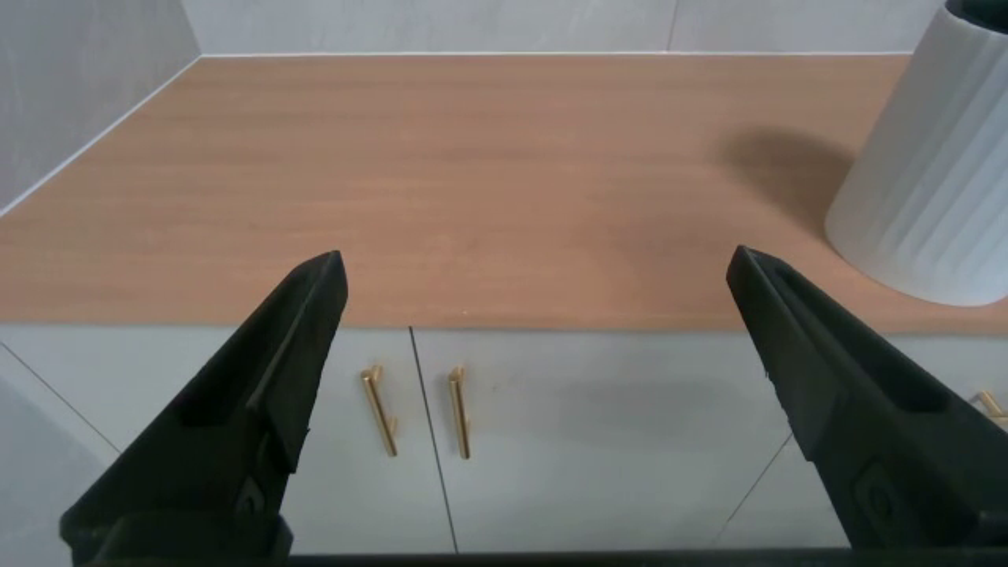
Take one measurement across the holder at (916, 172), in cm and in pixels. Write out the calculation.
Real size ≈ 19.8 cm
Endpoints: (916, 46), (916, 296)
Apparent size = 296 - 46 = 250 px
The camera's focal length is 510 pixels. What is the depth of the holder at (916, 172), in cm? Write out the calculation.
Depth = focal length × real size / apparent size = 510 × 19.8 / 250 = 40.4 cm
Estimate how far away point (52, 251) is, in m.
0.486
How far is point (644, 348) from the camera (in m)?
0.446
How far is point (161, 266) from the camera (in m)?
0.466
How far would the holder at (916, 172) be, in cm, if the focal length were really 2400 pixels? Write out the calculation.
Depth = focal length × real size / apparent size = 2400 × 19.8 / 250 = 190.1 cm
